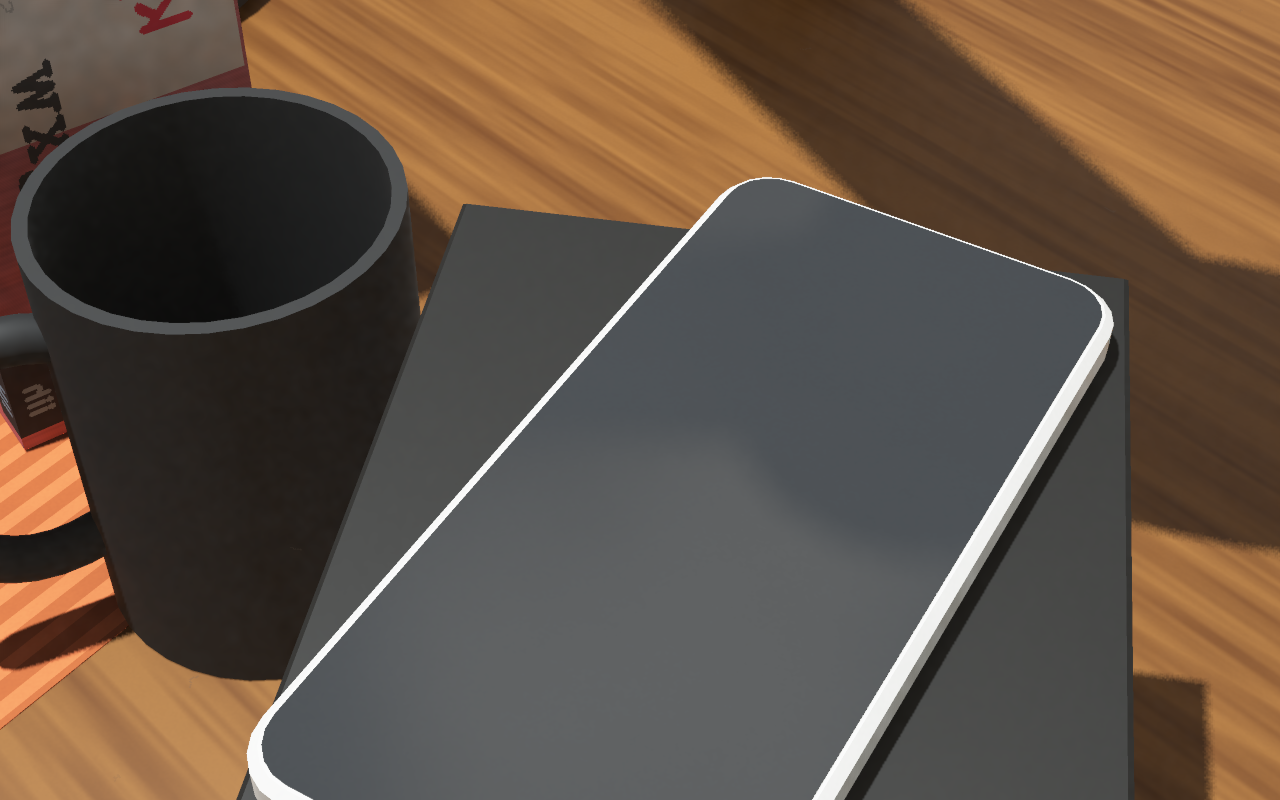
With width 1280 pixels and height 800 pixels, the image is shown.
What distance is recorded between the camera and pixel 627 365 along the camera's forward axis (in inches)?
11.59

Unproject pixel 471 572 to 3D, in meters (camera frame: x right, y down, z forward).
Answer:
(-0.023, 0.024, 0.265)

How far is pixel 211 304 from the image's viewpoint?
1.395ft

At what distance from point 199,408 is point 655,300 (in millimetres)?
97

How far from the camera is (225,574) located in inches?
15.12

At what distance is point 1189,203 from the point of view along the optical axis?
526 mm

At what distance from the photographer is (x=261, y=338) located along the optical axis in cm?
34.3

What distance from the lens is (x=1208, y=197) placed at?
52.7cm

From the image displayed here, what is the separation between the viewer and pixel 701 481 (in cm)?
27.7

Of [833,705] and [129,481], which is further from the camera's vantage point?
[129,481]

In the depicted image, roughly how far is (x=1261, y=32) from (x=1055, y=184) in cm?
10.5

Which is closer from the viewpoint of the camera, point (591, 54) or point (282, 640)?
point (282, 640)

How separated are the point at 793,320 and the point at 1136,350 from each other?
208 mm

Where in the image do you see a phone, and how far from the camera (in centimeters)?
(709,527), 27.1 centimeters

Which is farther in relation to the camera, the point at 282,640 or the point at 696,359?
the point at 282,640

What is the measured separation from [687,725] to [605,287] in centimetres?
9.6

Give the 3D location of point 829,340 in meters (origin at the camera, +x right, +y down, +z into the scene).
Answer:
(0.029, -0.009, 0.299)

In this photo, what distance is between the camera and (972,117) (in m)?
0.553
